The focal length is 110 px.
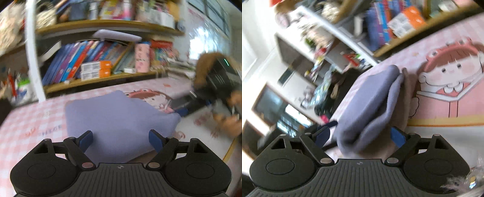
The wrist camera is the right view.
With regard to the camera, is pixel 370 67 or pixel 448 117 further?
pixel 370 67

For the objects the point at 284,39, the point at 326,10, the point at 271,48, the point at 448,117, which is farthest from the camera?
the point at 271,48

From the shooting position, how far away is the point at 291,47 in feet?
4.87

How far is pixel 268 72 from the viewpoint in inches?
81.62

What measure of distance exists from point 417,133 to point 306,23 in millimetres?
1052

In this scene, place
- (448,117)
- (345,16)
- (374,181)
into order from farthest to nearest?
(345,16), (448,117), (374,181)

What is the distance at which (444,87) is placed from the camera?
0.510 ft

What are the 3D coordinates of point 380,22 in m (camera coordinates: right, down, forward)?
(0.103, -0.373, 0.436)

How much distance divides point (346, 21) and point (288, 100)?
2529 millimetres

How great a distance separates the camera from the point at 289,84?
2.42m

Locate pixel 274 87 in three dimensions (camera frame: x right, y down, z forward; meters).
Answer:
(-2.047, -0.316, 2.171)

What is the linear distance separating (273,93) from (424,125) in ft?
10.03

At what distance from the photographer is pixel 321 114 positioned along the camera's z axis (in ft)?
3.07

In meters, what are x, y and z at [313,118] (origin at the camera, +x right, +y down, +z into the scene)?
(-1.140, 0.445, 2.673)

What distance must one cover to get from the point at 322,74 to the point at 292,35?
0.80 meters

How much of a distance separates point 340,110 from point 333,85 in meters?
0.28

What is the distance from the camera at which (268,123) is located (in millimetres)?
2109

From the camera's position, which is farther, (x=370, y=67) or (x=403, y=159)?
(x=370, y=67)

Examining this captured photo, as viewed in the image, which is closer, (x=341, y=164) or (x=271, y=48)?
(x=341, y=164)

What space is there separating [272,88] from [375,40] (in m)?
2.70

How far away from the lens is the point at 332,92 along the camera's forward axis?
0.79m

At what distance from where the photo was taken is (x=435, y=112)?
147mm

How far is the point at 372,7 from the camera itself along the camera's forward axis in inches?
15.14
